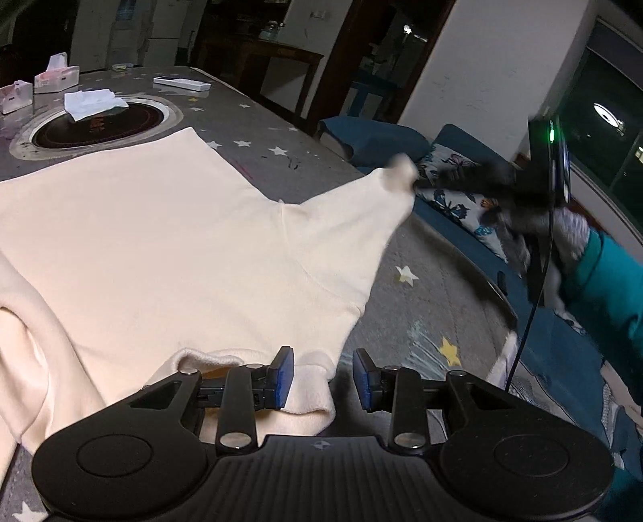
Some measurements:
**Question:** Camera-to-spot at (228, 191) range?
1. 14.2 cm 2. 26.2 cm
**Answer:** 2

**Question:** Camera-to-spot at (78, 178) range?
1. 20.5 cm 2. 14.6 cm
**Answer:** 1

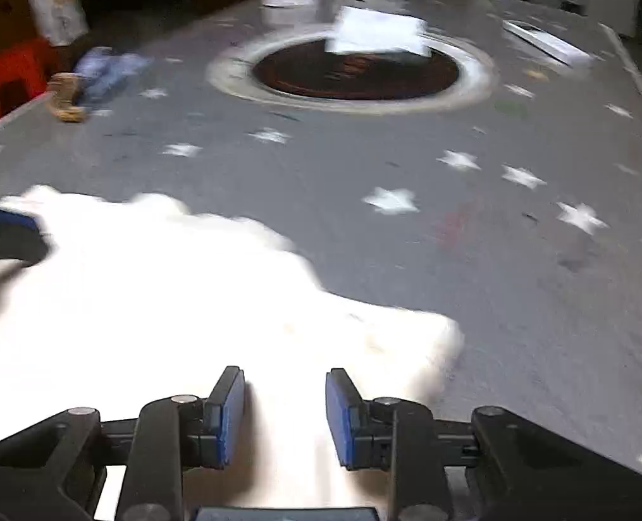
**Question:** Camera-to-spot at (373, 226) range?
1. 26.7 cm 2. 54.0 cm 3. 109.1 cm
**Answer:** 1

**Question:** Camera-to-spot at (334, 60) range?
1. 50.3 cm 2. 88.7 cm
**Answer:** 1

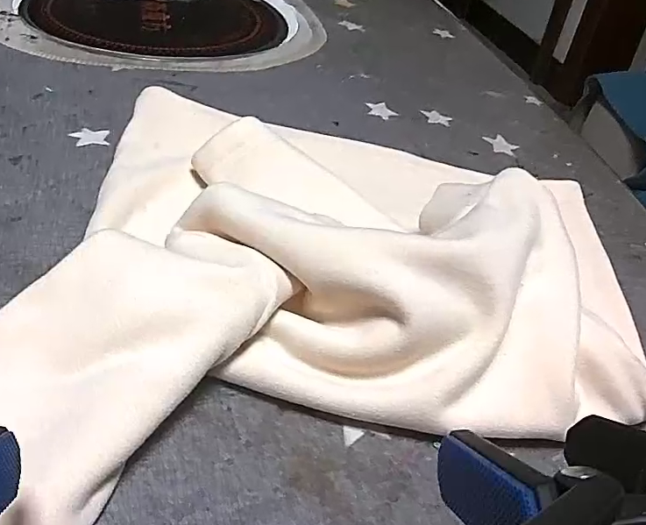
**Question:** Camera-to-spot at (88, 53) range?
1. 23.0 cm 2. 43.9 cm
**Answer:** 2

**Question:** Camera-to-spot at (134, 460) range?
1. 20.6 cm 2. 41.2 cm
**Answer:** 1

